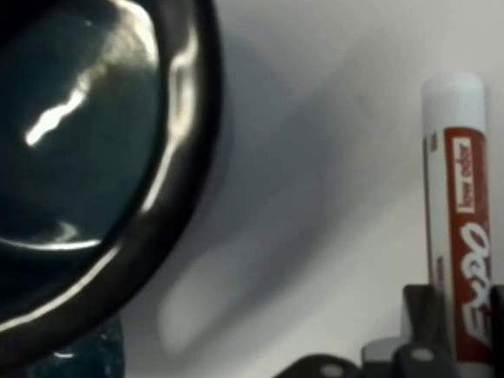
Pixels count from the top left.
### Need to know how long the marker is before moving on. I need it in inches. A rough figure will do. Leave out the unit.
3

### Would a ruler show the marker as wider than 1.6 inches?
No.

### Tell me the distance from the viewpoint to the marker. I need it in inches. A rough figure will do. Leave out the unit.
7

